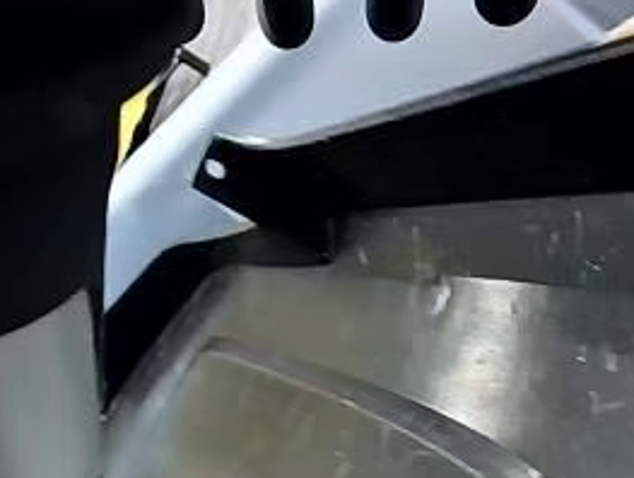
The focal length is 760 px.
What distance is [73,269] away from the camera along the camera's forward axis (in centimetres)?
6.9

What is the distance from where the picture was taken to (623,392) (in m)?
0.125

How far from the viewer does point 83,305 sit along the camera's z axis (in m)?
0.073

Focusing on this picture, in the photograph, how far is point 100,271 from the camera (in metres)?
0.074

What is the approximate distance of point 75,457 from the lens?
0.268ft

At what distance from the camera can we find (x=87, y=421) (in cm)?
8.1

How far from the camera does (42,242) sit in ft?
0.211
